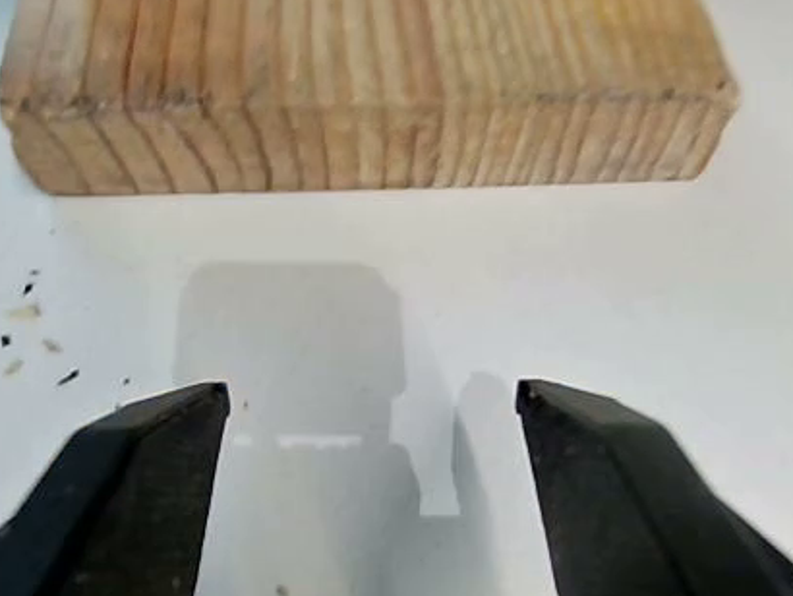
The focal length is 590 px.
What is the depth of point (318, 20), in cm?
13.4
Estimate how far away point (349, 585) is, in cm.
11.5
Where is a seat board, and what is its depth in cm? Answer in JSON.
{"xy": [368, 47], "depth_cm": 13.2}
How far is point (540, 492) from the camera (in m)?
0.09
